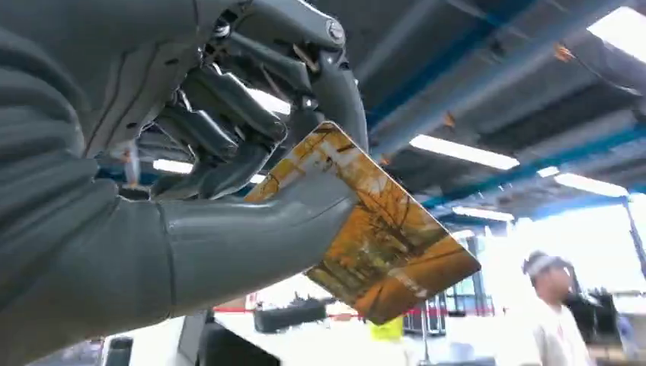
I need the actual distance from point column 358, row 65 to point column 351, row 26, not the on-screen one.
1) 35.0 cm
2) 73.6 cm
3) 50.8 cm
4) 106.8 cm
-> 1
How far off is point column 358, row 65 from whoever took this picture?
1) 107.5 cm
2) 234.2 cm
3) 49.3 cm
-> 2
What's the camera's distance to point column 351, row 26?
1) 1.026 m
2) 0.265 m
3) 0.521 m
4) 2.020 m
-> 4
